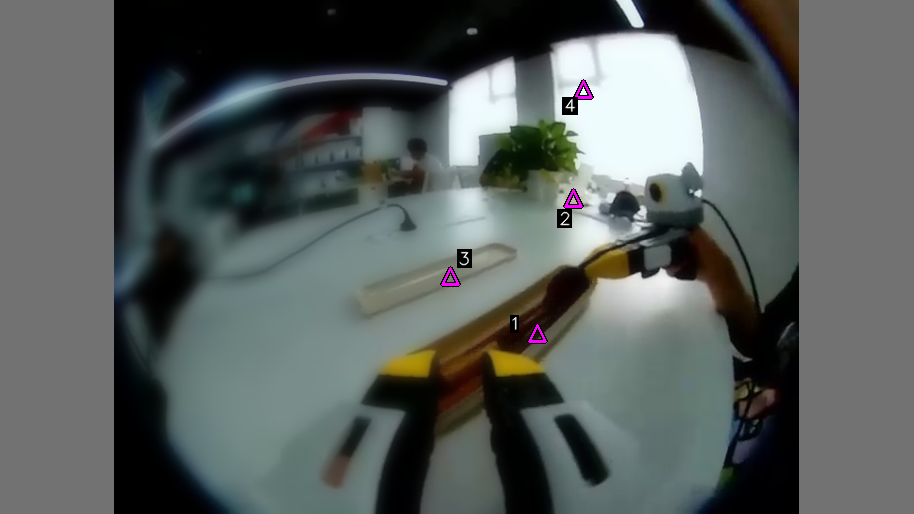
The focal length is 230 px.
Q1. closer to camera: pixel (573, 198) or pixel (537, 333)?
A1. Pixel (537, 333)

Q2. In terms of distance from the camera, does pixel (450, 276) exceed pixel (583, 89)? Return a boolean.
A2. False

